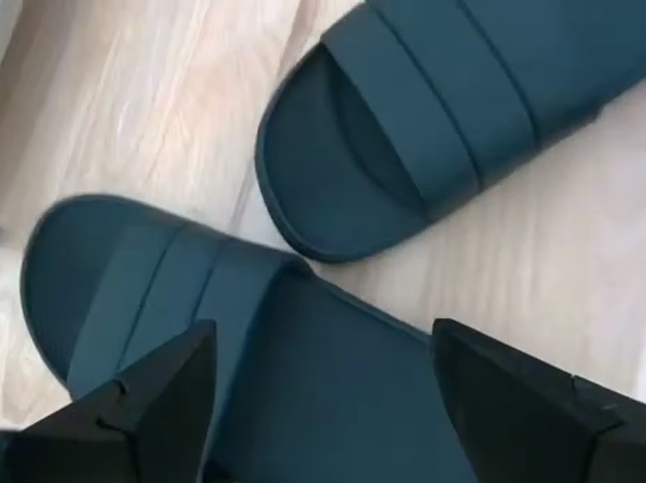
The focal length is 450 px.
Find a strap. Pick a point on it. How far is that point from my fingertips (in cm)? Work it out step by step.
Where the fingertips would meet: pixel (325, 335), depth ≈ 11.0 cm
Strap: pixel (368, 50), depth ≈ 16.6 cm
Ahead = object depth − fingertip depth = 16.6 − 11.0 = 5.6 cm
Right of the fingertips ≈ 2.1 cm
Down from the fingertips ≈ -9.5 cm
Distance = √(ahead² + right² + down²) = √(5.6² + 2.1² + (-9.5)²) = 11.2 cm
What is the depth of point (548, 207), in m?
0.198
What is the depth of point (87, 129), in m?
0.230
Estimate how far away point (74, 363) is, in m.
0.162
